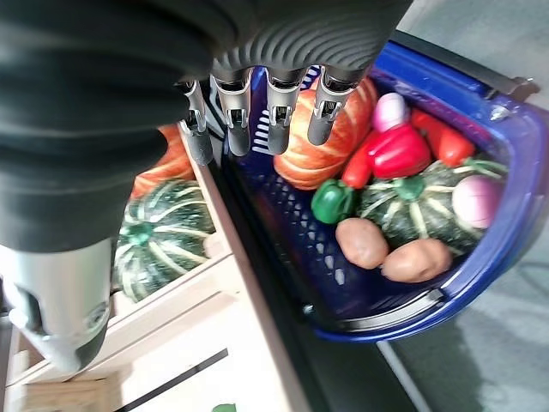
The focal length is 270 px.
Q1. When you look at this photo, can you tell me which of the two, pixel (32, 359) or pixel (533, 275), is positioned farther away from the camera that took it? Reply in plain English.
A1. Looking at pixel (32, 359) and pixel (533, 275), the one further back is pixel (533, 275).

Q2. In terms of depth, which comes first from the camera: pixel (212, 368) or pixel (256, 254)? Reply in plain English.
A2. Comparing how far pixel (212, 368) and pixel (256, 254) are from the camera, the nearer is pixel (256, 254).

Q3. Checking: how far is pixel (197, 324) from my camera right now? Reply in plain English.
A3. The camera sees pixel (197, 324) at a depth of 499 millimetres.

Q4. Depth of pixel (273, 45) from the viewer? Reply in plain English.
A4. The camera's distance to pixel (273, 45) comes out to 76 millimetres.

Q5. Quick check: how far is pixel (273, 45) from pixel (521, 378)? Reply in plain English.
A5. The real-world distance between pixel (273, 45) and pixel (521, 378) is approximately 741 millimetres.

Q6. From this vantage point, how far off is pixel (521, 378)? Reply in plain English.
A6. In camera coordinates, pixel (521, 378) has a depth of 504 millimetres.

